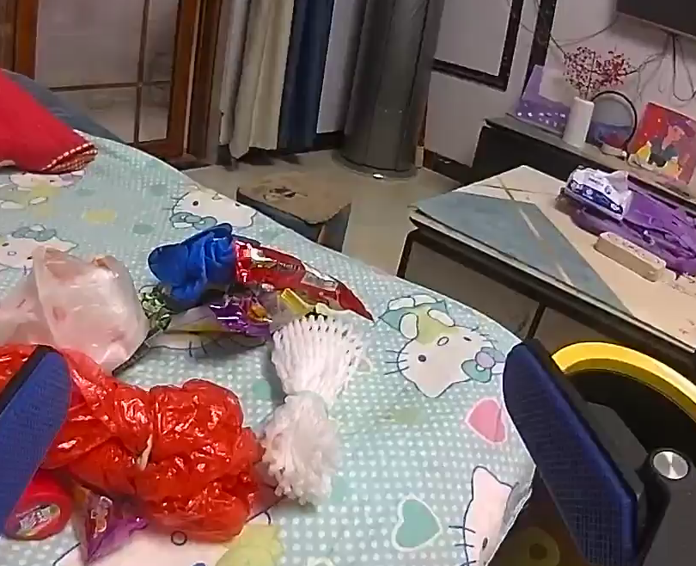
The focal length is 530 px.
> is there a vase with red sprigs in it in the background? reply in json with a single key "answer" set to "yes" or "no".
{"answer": "yes"}
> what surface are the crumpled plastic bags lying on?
they're on a light teal polka-dot cloth printed with hello kitty faces and hearts.
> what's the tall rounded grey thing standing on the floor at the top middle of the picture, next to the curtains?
it looks like a tall cylindrical floor-standing air conditioner.
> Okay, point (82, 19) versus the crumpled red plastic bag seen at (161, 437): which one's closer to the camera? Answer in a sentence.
Weighing point (82, 19) against the crumpled red plastic bag seen at (161, 437) for camera distance, the nearer is the crumpled red plastic bag seen at (161, 437).
